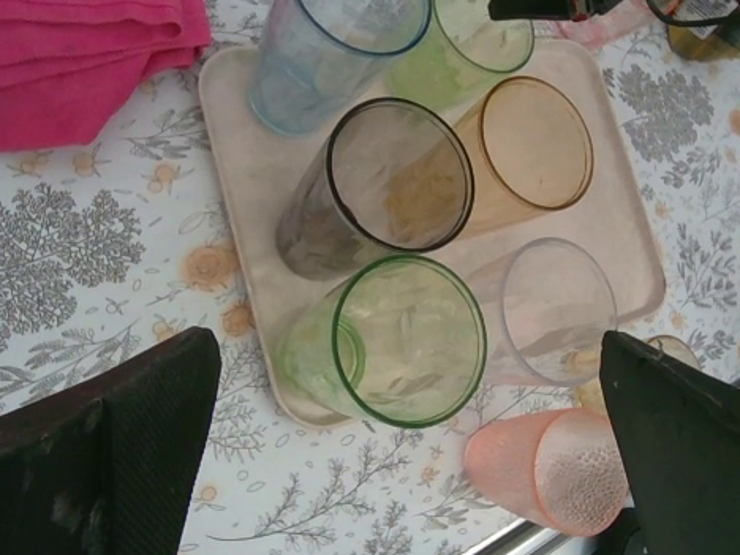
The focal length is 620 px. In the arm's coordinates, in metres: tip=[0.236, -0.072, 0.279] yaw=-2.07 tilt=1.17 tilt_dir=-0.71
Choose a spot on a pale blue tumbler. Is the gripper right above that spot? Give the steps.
Pale blue tumbler: at (350, 10)
Spot straight below the gripper: (220, 392)
Offset right in the picture ≈ 0.043 m
Offset up in the picture ≈ 0.220 m
Picture right, in the arm's axes = (cos(yaw), sin(yaw)) = (cos(-2.07), sin(-2.07)) = (-0.479, -0.878)
Picture up, in the arm's axes = (-sin(yaw), cos(yaw)) = (0.878, -0.479)
Move = offset right × picture right + offset up × picture up = 0.043 × (-0.479, -0.878) + 0.220 × (0.878, -0.479) = (0.173, -0.143) m
Goal = tip + move = (0.236, -0.072) + (0.173, -0.143) = (0.409, -0.215) m
Distance to move = √(0.173² + (-0.143)²) = 0.224 m
Lined up (within 0.02 m)? 0.224 ≥ 0.02, so no
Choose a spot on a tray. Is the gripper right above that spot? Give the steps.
Tray: at (261, 163)
Spot straight below the gripper: (220, 392)
Offset right in the picture ≈ 0.016 m
Offset up in the picture ≈ 0.155 m
Picture right, in the arm's axes = (cos(yaw), sin(yaw)) = (cos(-2.07), sin(-2.07)) = (-0.479, -0.878)
Picture up, in the arm's axes = (-sin(yaw), cos(yaw)) = (0.878, -0.479)
Move = offset right × picture right + offset up × picture up = 0.016 × (-0.479, -0.878) + 0.155 × (0.878, -0.479) = (0.128, -0.088) m
Goal = tip + move = (0.236, -0.072) + (0.128, -0.088) = (0.364, -0.160) m
Distance to move = √(0.128² + (-0.088)²) = 0.155 m
Lined up (within 0.02 m)? 0.155 ≥ 0.02, so no
